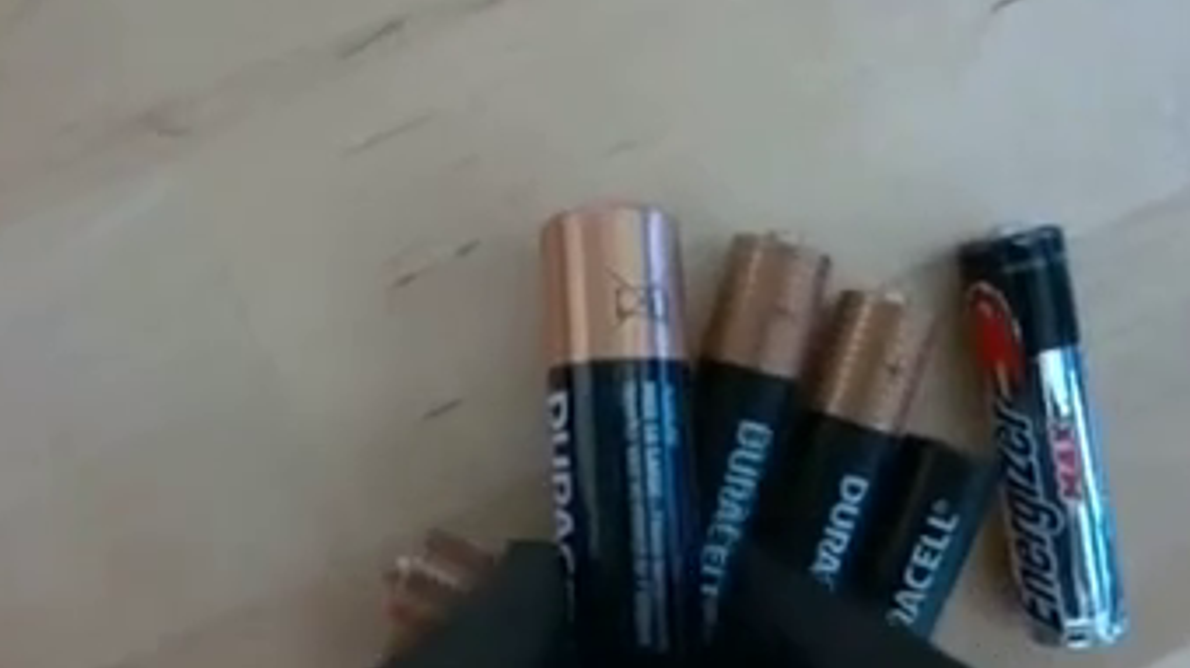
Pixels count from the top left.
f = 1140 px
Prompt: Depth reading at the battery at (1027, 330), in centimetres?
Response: 11.0

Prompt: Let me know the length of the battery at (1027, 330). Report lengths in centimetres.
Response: 4.2

